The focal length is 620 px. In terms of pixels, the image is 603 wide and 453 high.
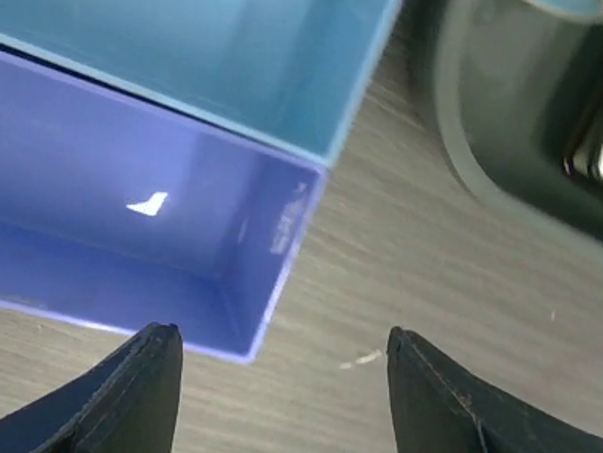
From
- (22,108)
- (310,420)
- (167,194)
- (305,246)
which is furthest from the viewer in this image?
(310,420)

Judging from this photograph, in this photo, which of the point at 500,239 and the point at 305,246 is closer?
the point at 305,246

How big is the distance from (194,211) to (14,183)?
0.07 metres

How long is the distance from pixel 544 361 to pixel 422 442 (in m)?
0.26

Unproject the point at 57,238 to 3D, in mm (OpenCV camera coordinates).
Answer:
(-102, 5, 254)

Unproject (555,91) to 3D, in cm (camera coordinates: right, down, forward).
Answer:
(11.9, -6.3, 29.1)

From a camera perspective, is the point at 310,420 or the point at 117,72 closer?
the point at 117,72

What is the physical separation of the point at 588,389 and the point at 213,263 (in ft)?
0.78

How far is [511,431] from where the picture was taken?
0.08 m

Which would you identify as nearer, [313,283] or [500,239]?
[313,283]

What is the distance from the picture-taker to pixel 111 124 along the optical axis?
0.25m

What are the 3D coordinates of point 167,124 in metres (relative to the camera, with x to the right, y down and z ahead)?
(-0.055, -0.042, 0.255)

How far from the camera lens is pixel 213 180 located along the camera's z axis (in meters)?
0.27

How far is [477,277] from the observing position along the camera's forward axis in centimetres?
31.5

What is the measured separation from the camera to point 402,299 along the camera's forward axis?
0.31 meters

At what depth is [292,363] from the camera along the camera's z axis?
30.0cm

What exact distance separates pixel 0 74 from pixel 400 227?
183 mm

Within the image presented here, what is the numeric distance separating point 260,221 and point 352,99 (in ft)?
0.24

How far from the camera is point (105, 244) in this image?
0.26 meters

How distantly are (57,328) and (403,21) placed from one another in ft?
0.66

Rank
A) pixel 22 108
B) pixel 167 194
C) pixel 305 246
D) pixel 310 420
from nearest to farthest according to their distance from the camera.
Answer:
pixel 22 108
pixel 167 194
pixel 305 246
pixel 310 420

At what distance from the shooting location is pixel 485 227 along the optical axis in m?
0.31

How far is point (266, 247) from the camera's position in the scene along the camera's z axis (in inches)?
9.01
